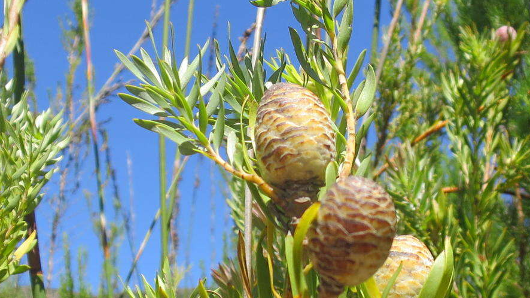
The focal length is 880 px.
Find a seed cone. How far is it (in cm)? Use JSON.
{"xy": [294, 143], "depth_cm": 25.4}
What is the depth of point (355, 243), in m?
0.22
